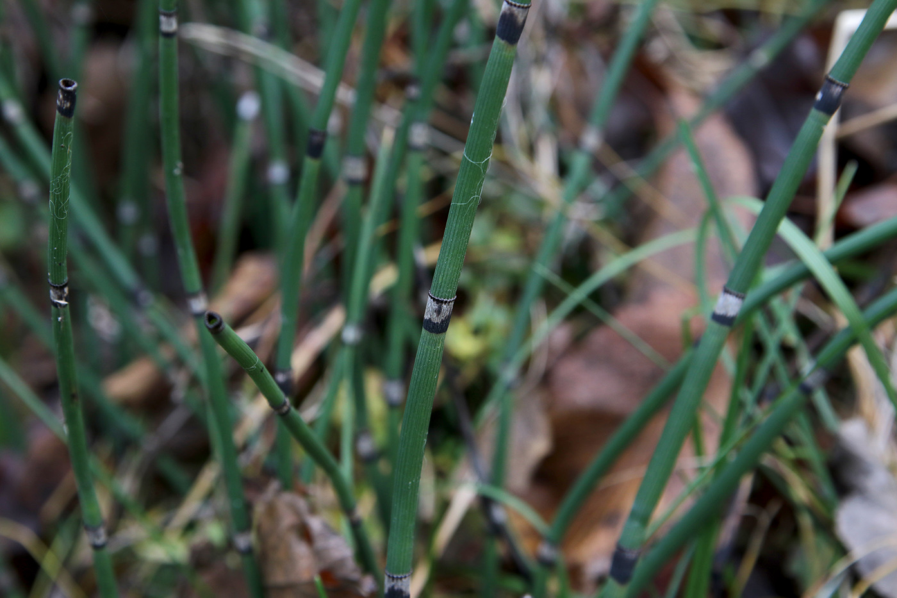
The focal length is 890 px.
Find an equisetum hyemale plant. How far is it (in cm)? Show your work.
Pixel: (68, 341)
Opposite edges: (61, 83), (104, 596)
Apparent size = sqrt((104 - 61)^2 + (596 - 83)^2) = 515 px
True size ≈ 14.3 cm
Distance from the camera = focal length * true size / apparent size = 890 * 14.3 / 515 = 24.7 cm
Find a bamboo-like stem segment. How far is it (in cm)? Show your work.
Pixel: (294, 428)
Opposite edges: (213, 311), (377, 573)
Apparent size = sqrt((377 - 213)^2 + (573 - 311)^2) = 309 px
True size ≈ 8.3 cm
Distance from the camera = focal length * true size / apparent size = 890 * 8.3 / 309 = 23.9 cm
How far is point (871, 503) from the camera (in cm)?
34.9
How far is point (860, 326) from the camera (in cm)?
26.1
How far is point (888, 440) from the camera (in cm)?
37.6
